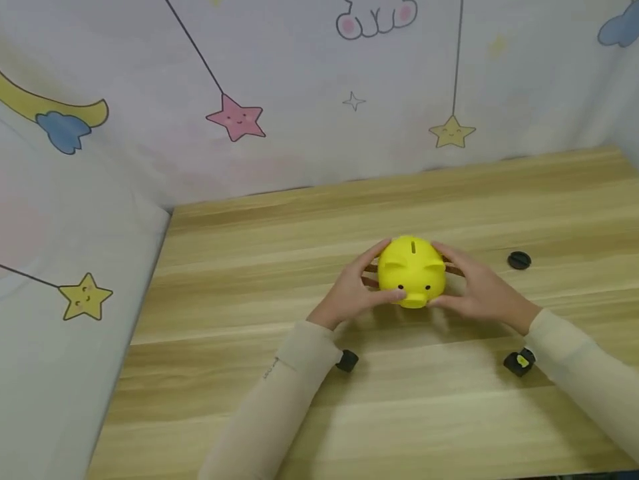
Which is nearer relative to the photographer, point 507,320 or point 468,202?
point 507,320

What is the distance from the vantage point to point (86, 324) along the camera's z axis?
1.914 ft

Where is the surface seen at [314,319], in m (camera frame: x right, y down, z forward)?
(-0.005, 0.123, 0.460)

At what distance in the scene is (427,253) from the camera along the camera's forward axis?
1.438 ft

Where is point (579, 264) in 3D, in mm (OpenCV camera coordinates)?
(433, 46, 491)

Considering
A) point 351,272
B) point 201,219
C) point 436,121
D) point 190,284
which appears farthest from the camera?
point 201,219

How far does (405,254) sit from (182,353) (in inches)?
17.12

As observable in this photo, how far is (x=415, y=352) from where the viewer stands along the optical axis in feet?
1.620

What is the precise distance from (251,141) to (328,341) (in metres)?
0.445

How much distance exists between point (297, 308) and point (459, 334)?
28.0cm

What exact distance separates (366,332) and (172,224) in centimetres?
51.8

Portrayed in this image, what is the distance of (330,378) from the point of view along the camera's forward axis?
50.4 centimetres

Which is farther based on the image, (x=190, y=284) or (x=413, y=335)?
(x=190, y=284)

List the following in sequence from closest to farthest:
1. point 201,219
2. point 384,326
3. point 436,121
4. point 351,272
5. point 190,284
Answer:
point 351,272 → point 384,326 → point 436,121 → point 190,284 → point 201,219

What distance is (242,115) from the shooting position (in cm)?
61.4

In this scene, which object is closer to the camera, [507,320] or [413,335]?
[507,320]

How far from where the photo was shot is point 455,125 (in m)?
0.598

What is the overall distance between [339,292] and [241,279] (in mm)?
269

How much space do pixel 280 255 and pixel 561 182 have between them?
573mm

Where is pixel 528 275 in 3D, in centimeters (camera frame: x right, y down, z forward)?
(35.5, 6.8, 51.4)

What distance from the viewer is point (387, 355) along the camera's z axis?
499 millimetres

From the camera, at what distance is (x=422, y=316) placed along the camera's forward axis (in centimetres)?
52.4

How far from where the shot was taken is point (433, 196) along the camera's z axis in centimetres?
63.0
